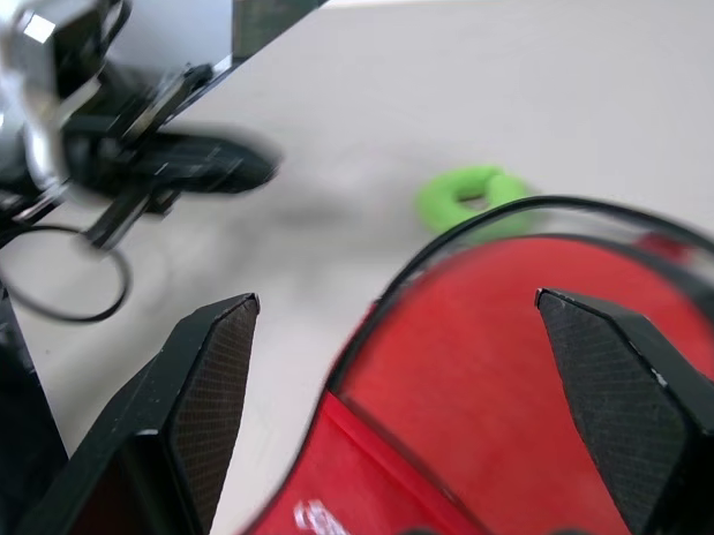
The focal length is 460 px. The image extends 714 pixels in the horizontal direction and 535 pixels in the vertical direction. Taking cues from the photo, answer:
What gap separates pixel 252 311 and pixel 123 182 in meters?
0.177

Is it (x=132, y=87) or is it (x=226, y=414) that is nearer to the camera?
(x=226, y=414)

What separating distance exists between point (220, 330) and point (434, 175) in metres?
0.276

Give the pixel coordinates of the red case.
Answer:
(471, 370)

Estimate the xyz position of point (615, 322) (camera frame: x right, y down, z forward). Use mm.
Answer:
(44, 9, 78)

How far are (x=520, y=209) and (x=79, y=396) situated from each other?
309mm

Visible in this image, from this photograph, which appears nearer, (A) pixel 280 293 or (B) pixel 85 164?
(B) pixel 85 164

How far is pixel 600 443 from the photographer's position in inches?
3.17

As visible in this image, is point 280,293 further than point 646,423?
Yes

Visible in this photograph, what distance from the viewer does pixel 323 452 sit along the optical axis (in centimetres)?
20.1

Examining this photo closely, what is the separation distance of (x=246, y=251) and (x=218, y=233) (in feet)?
0.136

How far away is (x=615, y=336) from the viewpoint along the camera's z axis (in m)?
0.076

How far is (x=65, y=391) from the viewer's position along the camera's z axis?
1.005ft

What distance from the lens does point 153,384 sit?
0.215 ft

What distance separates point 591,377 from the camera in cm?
8.4

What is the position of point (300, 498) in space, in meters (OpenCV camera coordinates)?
(-0.024, 0.099, 0.192)

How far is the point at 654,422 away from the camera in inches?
2.60

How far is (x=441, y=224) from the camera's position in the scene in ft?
0.917
